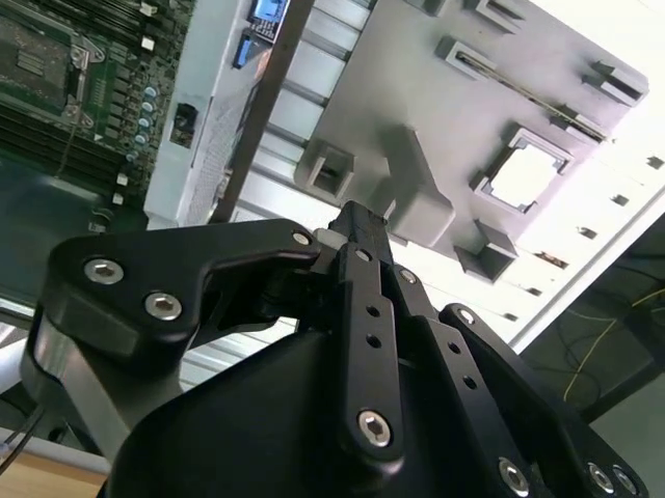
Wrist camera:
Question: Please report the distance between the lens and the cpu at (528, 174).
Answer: 34.2 cm

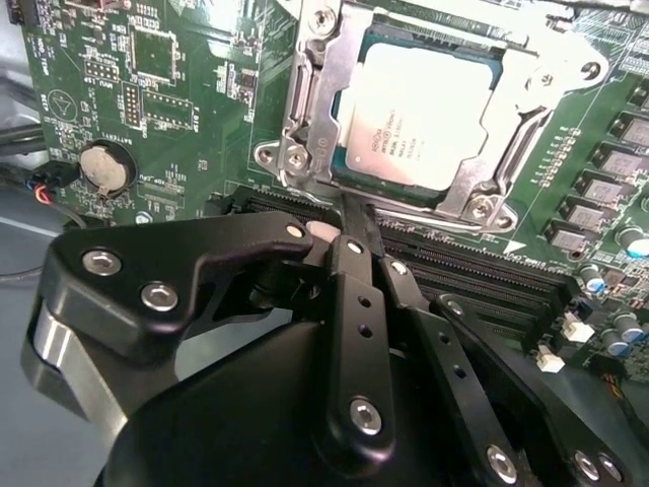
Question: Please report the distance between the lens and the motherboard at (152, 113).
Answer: 15.5 cm

